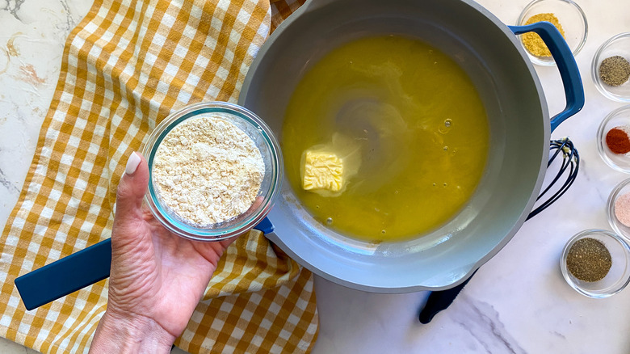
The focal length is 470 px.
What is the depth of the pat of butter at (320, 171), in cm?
45.9
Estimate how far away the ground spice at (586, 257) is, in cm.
46.3
